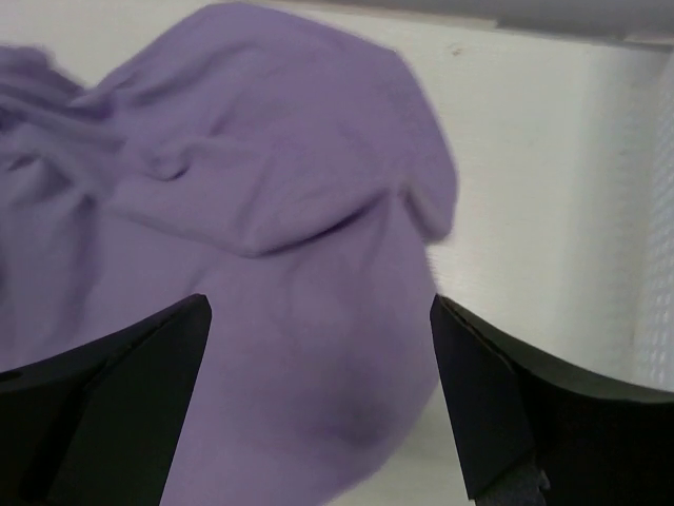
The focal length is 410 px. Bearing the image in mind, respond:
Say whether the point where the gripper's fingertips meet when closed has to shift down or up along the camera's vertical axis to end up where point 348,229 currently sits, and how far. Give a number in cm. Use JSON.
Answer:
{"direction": "up", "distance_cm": 3.9}

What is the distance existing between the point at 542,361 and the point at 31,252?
0.38 m

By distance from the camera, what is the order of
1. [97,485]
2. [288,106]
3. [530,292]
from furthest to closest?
[288,106]
[530,292]
[97,485]

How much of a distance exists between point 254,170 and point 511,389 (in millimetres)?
272

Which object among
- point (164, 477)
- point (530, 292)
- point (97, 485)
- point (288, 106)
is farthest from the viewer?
point (288, 106)

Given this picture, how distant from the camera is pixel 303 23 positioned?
1.086 ft

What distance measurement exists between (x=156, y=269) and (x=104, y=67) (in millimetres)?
183

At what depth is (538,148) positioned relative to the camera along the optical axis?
297 mm

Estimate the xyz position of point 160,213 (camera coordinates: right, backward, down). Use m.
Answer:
(-0.139, -0.322, -0.036)

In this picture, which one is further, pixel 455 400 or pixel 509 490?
pixel 455 400

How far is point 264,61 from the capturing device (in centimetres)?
33.0

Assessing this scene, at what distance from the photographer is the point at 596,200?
11.30 inches

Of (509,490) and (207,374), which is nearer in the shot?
(509,490)

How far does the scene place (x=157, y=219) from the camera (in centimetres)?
32.2

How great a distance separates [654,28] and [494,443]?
0.35 metres

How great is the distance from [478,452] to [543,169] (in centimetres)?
25.0

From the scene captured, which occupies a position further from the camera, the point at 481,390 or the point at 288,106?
the point at 288,106

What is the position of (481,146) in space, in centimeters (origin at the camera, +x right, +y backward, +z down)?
(10.6, -30.1, -8.3)

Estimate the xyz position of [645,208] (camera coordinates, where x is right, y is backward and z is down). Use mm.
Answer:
(213, -282, -35)

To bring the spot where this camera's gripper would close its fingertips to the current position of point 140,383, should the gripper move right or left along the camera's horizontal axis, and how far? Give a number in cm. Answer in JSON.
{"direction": "left", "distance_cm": 4.1}

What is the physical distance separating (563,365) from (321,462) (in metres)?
0.24

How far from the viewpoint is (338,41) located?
0.33 m

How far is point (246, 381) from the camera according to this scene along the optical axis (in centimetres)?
29.7

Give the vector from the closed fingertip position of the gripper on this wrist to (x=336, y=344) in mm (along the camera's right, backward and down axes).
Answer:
(6, -145, 44)

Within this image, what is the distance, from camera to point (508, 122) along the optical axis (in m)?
0.30

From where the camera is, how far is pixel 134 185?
32.9 cm

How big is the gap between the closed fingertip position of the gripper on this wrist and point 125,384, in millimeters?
72
